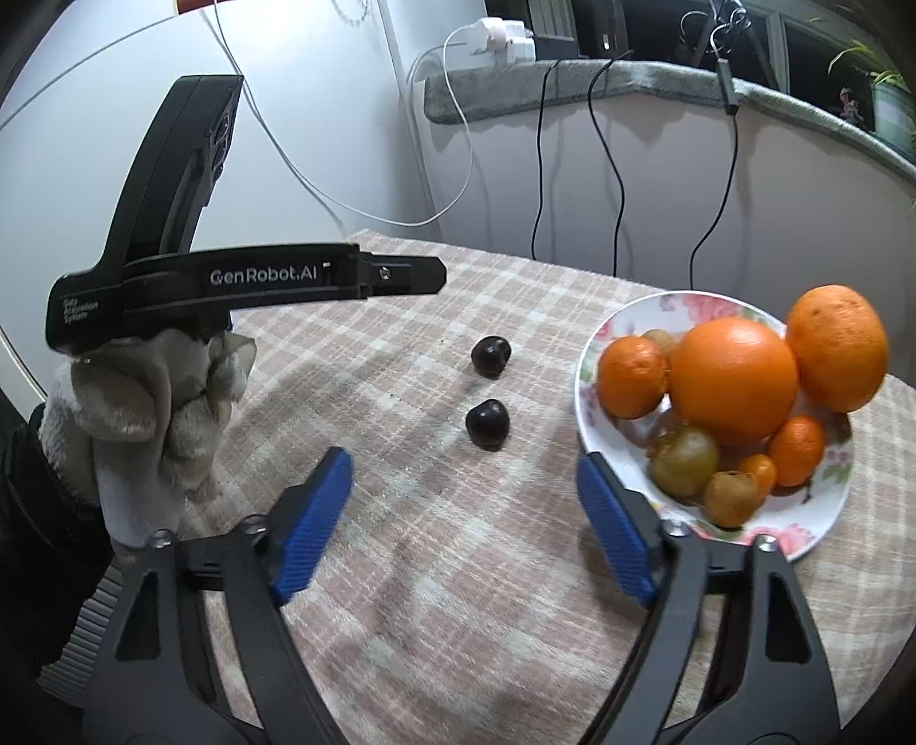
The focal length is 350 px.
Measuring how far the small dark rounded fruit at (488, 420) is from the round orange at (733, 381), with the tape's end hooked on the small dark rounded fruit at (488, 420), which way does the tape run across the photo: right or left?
Right.
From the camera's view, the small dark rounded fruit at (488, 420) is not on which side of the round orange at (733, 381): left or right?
Right.
